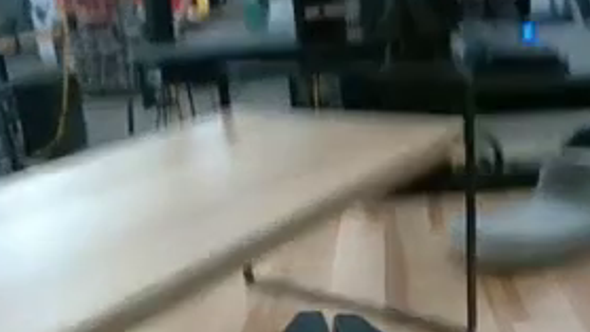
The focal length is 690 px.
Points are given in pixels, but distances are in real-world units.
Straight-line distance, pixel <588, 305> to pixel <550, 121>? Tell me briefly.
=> 0.346 metres or so.
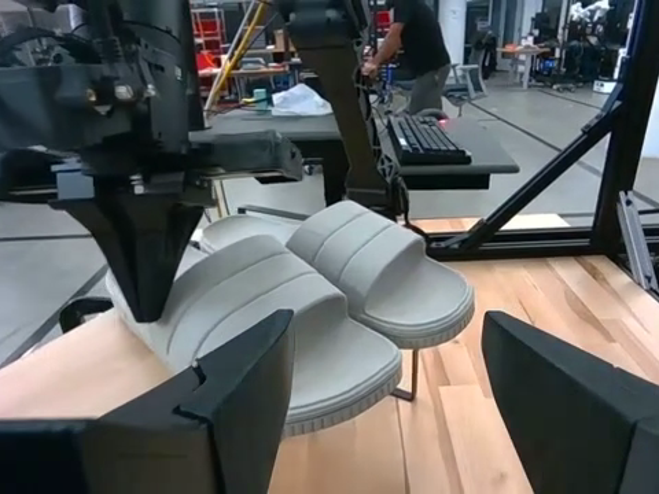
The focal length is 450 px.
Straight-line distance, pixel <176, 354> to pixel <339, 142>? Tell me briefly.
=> 0.801 metres or so.
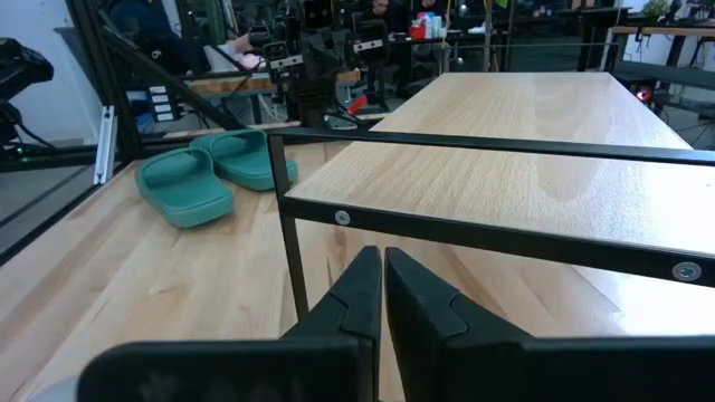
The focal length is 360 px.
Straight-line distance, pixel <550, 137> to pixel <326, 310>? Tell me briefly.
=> 0.228 metres or so.
